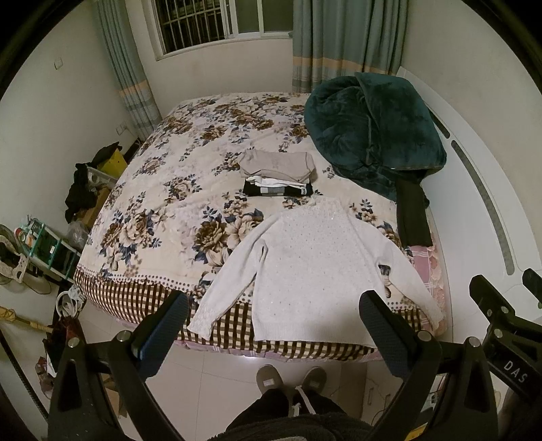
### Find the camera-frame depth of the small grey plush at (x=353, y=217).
This photo doesn't show any small grey plush.

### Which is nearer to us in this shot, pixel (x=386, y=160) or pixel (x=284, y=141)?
Out of pixel (x=386, y=160) and pixel (x=284, y=141), closest to the camera is pixel (x=386, y=160).

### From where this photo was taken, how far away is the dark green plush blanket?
In this image, the depth of the dark green plush blanket is roughly 0.853 m.

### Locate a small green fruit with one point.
The camera can't see the small green fruit from here.

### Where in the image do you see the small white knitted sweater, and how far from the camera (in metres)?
(x=305, y=268), 0.696 m

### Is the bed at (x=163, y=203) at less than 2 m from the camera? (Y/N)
Y

